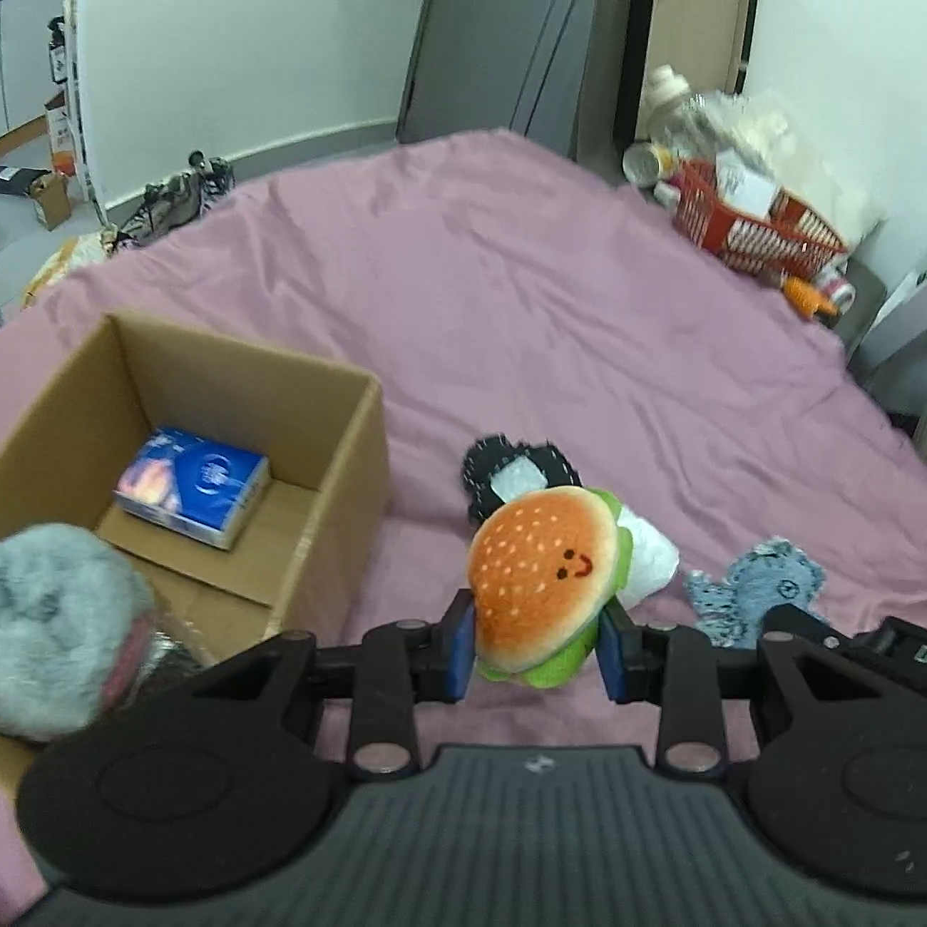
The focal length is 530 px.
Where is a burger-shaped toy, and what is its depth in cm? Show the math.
Position in the image: (550, 555)
Edges: (526, 683), (562, 486)
Size in pixels = √((562 - 526)² + (683 - 486)²) = 200 px
True size ≈ 5.1 cm
Distance = focal length · true size / size in pixels = 530 · 5.1 / 200 = 13.5 cm
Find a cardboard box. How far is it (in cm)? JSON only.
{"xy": [138, 374], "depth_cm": 20.6}
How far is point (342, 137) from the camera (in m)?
1.213
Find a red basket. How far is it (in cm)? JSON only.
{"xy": [796, 242], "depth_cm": 50.3}
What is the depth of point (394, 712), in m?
0.070
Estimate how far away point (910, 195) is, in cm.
62.0
